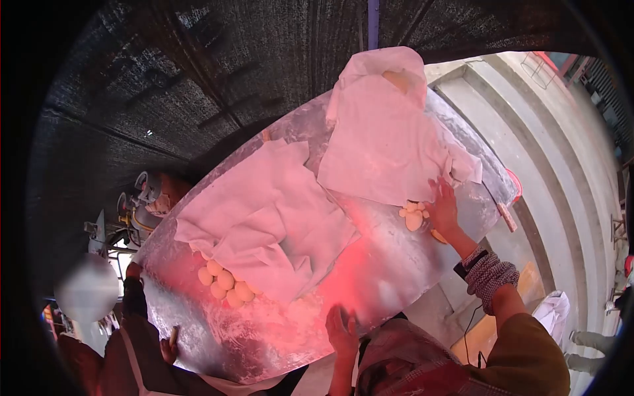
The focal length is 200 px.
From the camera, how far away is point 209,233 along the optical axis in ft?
1.992

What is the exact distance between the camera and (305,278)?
0.531 m

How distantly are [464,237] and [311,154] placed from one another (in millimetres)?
537

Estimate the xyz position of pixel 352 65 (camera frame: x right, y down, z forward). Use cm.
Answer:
(5.9, -49.5, 56.5)

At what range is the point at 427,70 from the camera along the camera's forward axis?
1191mm

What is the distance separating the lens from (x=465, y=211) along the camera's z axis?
0.567m

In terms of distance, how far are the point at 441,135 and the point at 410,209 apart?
31.8cm

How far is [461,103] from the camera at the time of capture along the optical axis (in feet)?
3.743

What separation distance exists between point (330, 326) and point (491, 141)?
1.484 metres

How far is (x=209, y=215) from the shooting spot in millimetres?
636

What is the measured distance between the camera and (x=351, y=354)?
40.3 cm

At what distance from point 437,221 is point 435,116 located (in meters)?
0.442

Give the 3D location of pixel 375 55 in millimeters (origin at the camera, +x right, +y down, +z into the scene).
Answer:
(138, -530, 537)

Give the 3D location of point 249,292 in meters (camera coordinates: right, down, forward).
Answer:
(-0.285, 0.275, 0.590)

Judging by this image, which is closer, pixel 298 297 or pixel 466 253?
pixel 466 253

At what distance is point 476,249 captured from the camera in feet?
1.194

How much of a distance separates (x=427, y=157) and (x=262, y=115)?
102.2cm

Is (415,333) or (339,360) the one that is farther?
(415,333)

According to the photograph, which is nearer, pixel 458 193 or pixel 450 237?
pixel 450 237

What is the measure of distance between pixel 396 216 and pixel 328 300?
336 mm

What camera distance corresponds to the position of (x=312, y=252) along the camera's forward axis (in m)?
0.568
